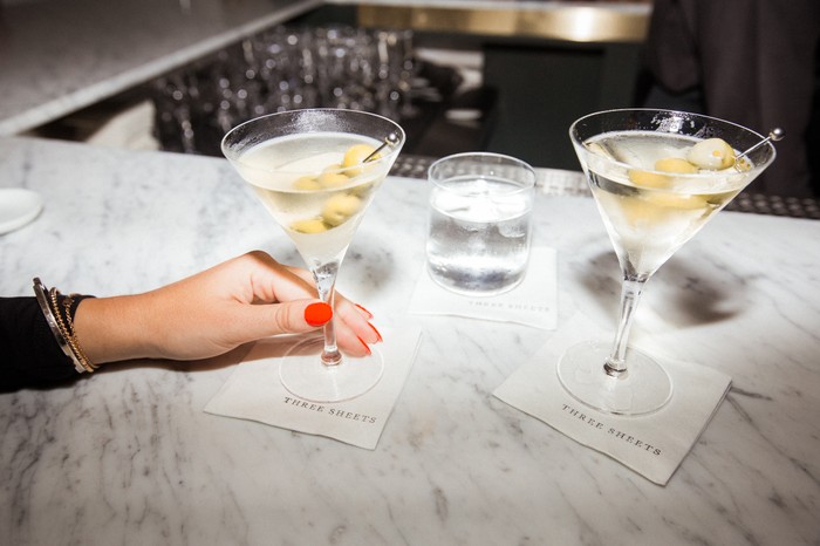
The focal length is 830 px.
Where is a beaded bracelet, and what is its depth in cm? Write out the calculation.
Location: (62, 326)
Edges: (38, 278), (88, 372)
Span in the image = √((88 − 38)² + (372 − 278)²) = 106 px
True span ≈ 6.1 cm
Depth = focal length × true span / span in the image = 830 × 6.1 / 106 = 47.8 cm
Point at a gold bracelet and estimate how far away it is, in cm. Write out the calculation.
Location: (55, 326)
Edges: (34, 278), (80, 373)
Span in the image = √((80 − 34)² + (373 − 278)²) = 106 px
True span ≈ 6.0 cm
Depth = focal length × true span / span in the image = 830 × 6.0 / 106 = 47.0 cm
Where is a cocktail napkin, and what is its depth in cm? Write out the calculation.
Location: (610, 430)
Edges: (505, 381), (704, 428)
Span in the image = √((704 − 505)² + (428 − 381)²) = 204 px
True span ≈ 11.4 cm
Depth = focal length × true span / span in the image = 830 × 11.4 / 204 = 46.4 cm
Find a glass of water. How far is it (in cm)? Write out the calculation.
Location: (479, 222)
Edges: (475, 294), (484, 152)
Span in the image = √((484 − 475)² + (294 − 152)²) = 142 px
True span ≈ 9.5 cm
Depth = focal length × true span / span in the image = 830 × 9.5 / 142 = 55.5 cm
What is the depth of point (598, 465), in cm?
43.3
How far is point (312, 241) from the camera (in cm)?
46.7
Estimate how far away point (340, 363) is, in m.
0.51
